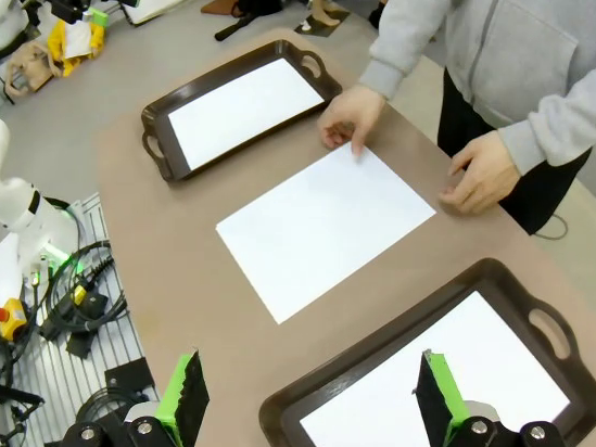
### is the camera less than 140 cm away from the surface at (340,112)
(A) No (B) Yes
B

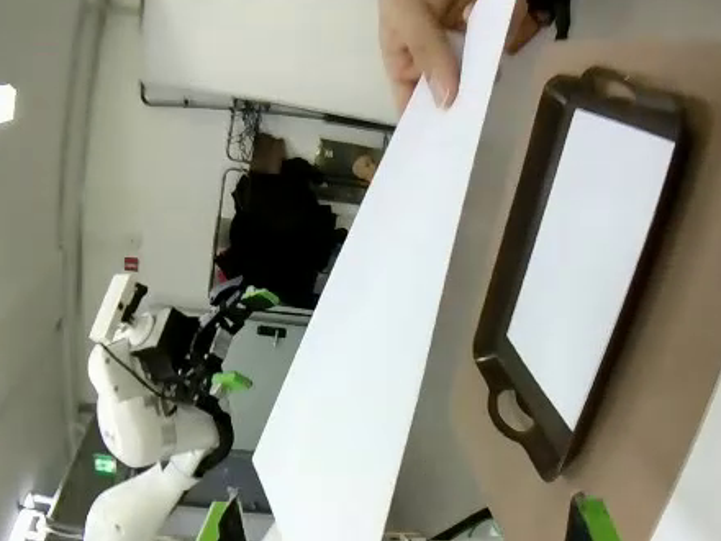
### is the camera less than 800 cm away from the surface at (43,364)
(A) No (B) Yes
B

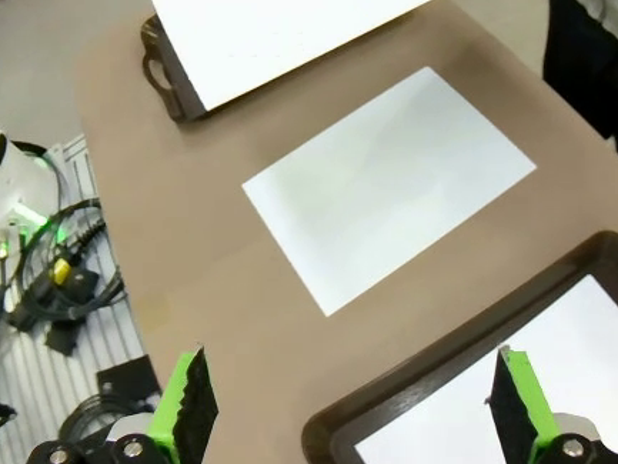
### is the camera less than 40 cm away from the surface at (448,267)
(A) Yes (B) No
B

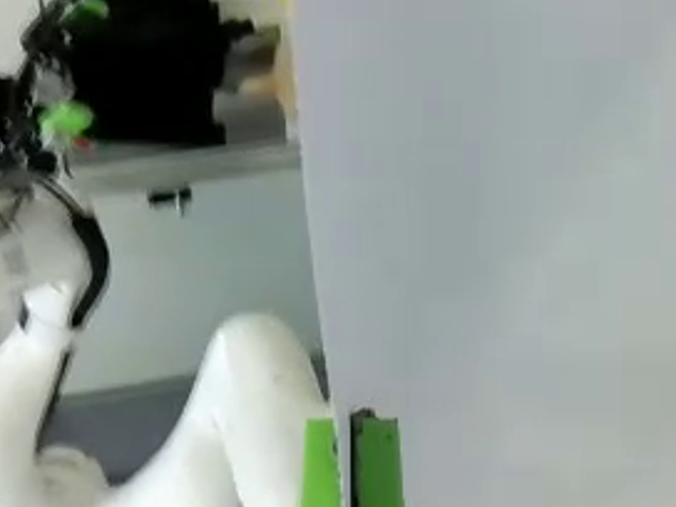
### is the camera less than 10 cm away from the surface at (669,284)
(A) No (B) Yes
A

